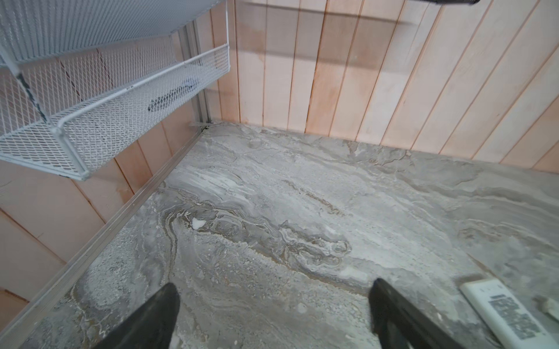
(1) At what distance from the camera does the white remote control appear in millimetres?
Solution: 226mm
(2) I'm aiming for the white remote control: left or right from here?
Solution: Right
